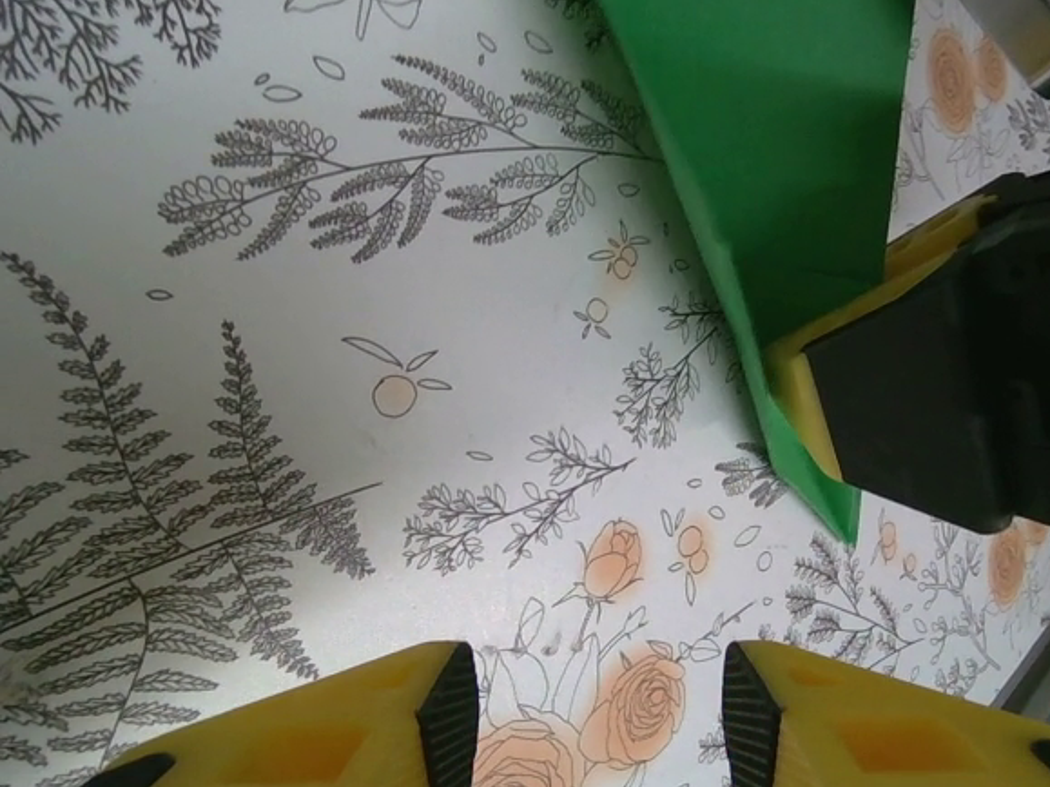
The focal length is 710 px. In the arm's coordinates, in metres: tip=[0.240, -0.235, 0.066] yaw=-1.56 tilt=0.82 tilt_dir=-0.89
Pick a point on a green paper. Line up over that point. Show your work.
Green paper: pixel (768, 77)
Going straight down, the gripper lands at: (421, 602)
Offset right in the image ≈ 0.065 m
Offset up in the image ≈ 0.108 m
Image right, in the arm's axes = (cos(yaw), sin(yaw)) = (cos(-1.56), sin(-1.56)) = (0.011, -1.000)
Image up, in the arm's axes = (-sin(yaw), cos(yaw)) = (1.000, 0.011)
Move = offset right × image right + offset up × image up = 0.065 × (0.011, -1.000) + 0.108 × (1.000, 0.011) = (0.109, -0.064) m
Target = tip + move = (0.240, -0.235) + (0.109, -0.064) = (0.349, -0.299) m
Length of the move = √(0.109² + (-0.064)²) = 0.126 m
Lined up before the move (within 0.02 m)? 0.126 ≥ 0.02, so no
